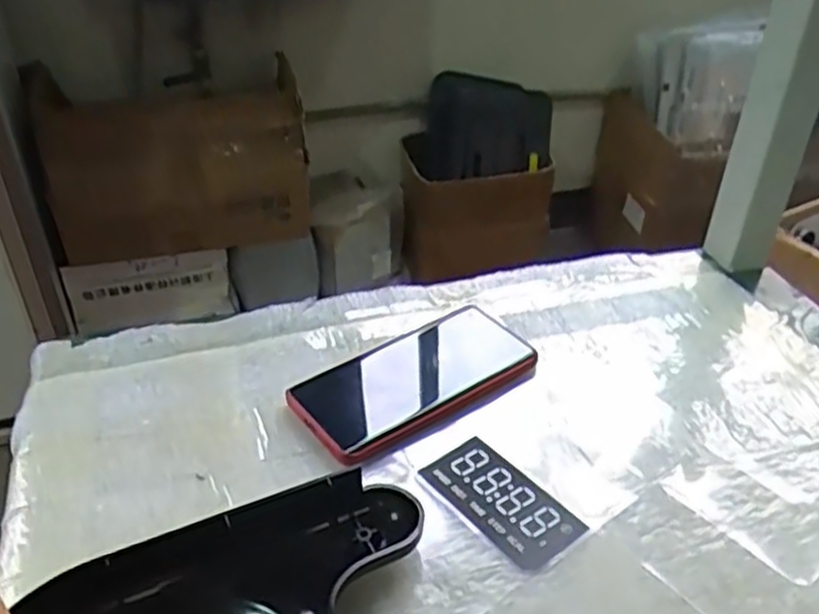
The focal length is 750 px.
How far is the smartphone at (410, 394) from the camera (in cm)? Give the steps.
Opposite edges: (311, 430), (511, 330)
True size parallel to the image plane: about 15.6 cm
Apparent size = sqrt((511 - 311)^2 + (430 - 330)^2) = 224 px
Depth = focal length * true size / apparent size = 750 * 15.6 / 224 = 52.2 cm
